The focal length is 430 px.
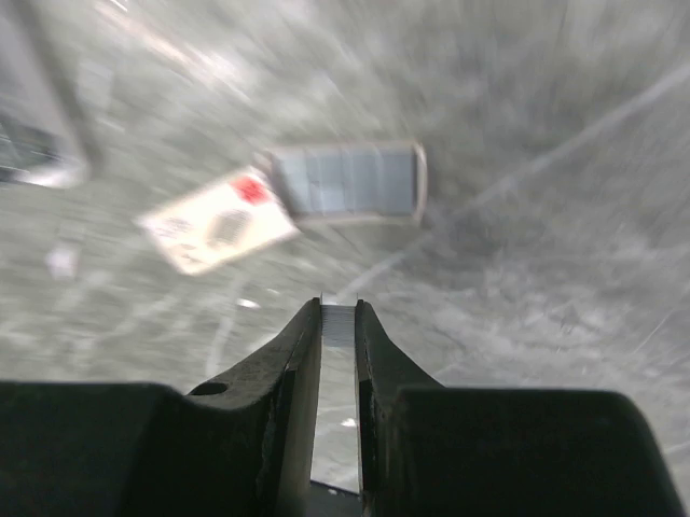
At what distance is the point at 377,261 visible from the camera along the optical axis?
0.632 feet

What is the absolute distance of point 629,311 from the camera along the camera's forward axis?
205 millimetres

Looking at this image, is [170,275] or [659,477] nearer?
[659,477]

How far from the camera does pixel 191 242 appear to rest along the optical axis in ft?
0.558

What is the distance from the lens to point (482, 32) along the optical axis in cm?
14.0

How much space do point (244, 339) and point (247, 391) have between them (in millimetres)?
159

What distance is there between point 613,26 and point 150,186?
7.06 inches

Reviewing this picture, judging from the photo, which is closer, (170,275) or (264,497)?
(264,497)

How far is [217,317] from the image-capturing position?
0.704ft

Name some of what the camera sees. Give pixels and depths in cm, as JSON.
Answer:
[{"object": "staple strip", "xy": [337, 325], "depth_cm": 15.4}]

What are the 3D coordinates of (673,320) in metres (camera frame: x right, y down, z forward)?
(0.158, 0.032, 0.208)

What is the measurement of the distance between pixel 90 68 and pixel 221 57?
0.048 metres

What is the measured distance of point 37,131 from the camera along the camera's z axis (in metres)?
0.163

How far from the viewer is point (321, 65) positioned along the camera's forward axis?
5.77 inches

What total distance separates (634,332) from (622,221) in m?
0.070

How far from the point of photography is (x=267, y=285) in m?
0.202

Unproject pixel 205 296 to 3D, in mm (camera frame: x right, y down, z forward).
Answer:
(-72, 20, 207)

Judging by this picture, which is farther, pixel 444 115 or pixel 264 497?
pixel 444 115
